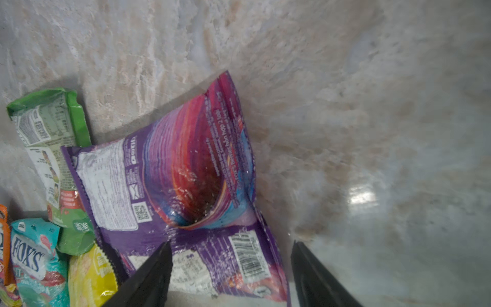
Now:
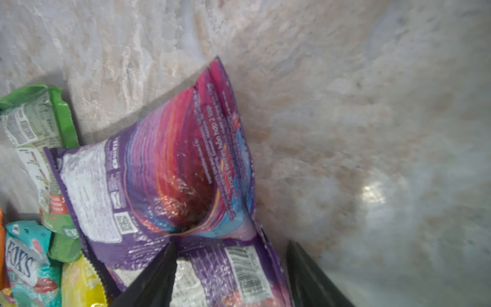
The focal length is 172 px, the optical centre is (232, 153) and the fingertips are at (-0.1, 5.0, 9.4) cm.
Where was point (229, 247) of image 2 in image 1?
[233, 234]
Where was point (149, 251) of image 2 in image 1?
[162, 239]
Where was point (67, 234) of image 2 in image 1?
[77, 228]
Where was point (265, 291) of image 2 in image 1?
[263, 272]
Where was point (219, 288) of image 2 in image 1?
[223, 271]
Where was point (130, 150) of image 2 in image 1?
[148, 148]
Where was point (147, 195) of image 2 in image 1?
[163, 187]
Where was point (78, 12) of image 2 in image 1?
[95, 24]
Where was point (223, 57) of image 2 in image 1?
[228, 69]
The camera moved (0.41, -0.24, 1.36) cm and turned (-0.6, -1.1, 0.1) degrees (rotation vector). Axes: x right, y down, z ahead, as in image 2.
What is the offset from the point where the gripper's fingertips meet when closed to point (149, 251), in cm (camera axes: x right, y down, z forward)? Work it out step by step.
Match in image 1: (162, 239)
Lens distortion: small
With the camera's turn undone = (162, 239) rotated by (0.6, 1.1, -0.1) degrees = (166, 236)
Parallax in x = 166 − 149 = 17 px
Pixels from centre = 166 − 232 = -66 px
Depth = (focal length × move right − pixels from centre × move ahead) ÷ parallax = (172 × 0.41 − (-66) × 1.36) ÷ 17 = (70.52 − (-89.76)) ÷ 17 = 160.28 ÷ 17 = 9.4 cm
Right of the camera ≈ -4.5 cm
Down from the camera ≈ 5.0 cm
Offset = (right, down, depth) − fingertips = (-4.5, 5.0, 9.4) − (-0.1, 5.0, 9.4) = (-4.4, 0.0, 0.0) cm
Between the fingers? maybe
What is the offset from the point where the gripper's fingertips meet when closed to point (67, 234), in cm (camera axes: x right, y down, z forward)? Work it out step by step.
Match in image 1: (77, 228)
Lens distortion: small
With the camera's turn undone = (77, 228) rotated by (0.6, 1.1, -0.1) degrees = (84, 225)
Parallax in x = 84 − 67 = 17 px
Pixels from centre = 84 − 232 = -148 px
Depth = (focal length × move right − pixels from centre × move ahead) ÷ parallax = (172 × 0.41 − (-148) × 1.36) ÷ 17 = (70.52 − (-201.28)) ÷ 17 = 271.8 ÷ 17 = 16.0 cm
Right of the camera ≈ -15.4 cm
Down from the camera ≈ 7.1 cm
Offset = (right, down, depth) − fingertips = (-15.4, 7.1, 16.0) − (-0.1, 5.0, 9.4) = (-15.3, 2.1, 6.6) cm
Between the fingers? no
